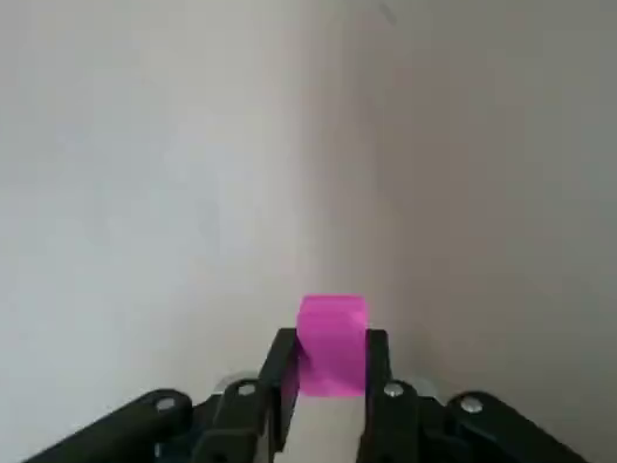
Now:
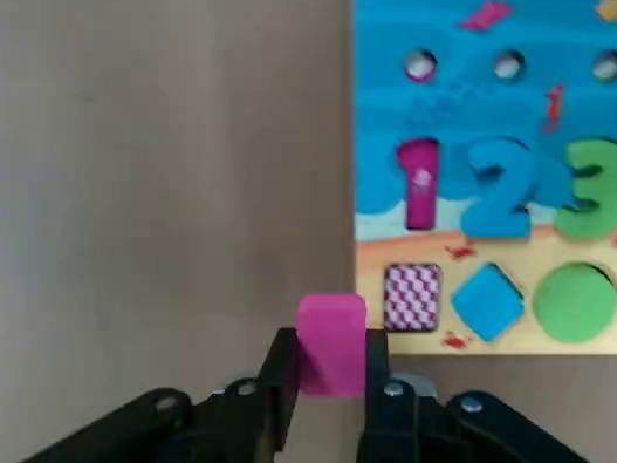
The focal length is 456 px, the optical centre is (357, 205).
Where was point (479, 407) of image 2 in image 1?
on the gripper
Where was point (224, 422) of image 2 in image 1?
on the gripper
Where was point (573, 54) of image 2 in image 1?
out of view
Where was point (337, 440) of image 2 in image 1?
out of view
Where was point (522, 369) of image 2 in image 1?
out of view
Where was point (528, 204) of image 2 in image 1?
out of view
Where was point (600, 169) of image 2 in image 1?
out of view
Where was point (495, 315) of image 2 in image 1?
out of view
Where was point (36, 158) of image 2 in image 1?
hidden
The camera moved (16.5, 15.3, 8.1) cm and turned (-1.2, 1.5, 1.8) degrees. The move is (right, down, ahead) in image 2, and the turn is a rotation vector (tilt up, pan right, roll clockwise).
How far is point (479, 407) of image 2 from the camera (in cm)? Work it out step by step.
In image 1: it moves with the camera, so can't triangulate
Depth ≈ 9.9 cm
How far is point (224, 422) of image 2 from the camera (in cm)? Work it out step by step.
In image 1: it moves with the camera, so can't triangulate
Depth ≈ 9.4 cm
